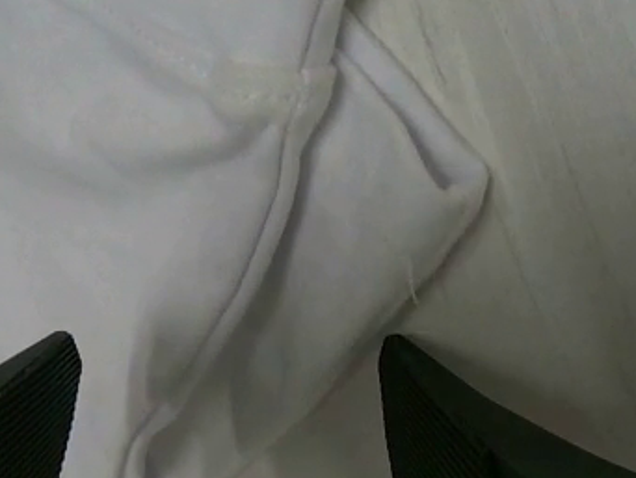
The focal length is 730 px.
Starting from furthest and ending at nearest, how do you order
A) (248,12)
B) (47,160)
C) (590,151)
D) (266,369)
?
(47,160), (266,369), (248,12), (590,151)

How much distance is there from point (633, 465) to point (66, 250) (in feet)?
0.49

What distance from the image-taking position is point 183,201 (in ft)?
0.56

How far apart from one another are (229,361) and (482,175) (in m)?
0.08

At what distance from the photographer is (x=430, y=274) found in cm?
14.4

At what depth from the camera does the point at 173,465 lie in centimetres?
19.9

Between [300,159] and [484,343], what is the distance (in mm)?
51

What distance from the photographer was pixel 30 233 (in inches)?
8.28

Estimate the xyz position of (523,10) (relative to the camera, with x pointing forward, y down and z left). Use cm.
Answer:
(12.6, -3.8, -3.4)

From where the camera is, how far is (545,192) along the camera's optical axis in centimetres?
12.9

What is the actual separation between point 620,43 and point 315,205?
0.209ft

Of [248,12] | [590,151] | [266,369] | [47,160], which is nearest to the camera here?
[590,151]

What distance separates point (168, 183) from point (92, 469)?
0.09m

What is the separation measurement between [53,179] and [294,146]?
85 mm

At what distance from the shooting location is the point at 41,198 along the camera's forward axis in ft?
0.66

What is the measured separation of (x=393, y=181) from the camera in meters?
0.14

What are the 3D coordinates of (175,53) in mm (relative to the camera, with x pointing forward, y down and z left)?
(160, -41, 31)

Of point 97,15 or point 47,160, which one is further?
point 47,160

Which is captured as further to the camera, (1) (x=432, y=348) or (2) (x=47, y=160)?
(2) (x=47, y=160)

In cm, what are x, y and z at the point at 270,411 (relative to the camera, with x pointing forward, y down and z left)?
(17.4, 4.2, 1.2)

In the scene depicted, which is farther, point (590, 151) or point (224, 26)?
point (224, 26)

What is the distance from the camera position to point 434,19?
0.441 ft

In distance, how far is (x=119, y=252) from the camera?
0.19 metres
